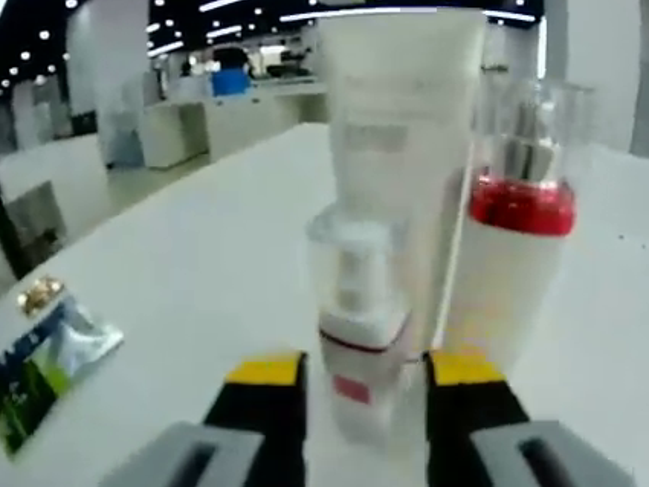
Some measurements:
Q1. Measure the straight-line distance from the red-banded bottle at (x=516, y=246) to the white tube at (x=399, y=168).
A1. The Euclidean distance from the red-banded bottle at (x=516, y=246) to the white tube at (x=399, y=168) measures 1.8 inches.

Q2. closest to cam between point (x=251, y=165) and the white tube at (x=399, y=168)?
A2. Between point (x=251, y=165) and the white tube at (x=399, y=168), the lens is nearest to the white tube at (x=399, y=168).

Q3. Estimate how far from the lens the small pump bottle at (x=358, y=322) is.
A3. Relative to the camera, the small pump bottle at (x=358, y=322) sits at a depth of 3.8 inches.

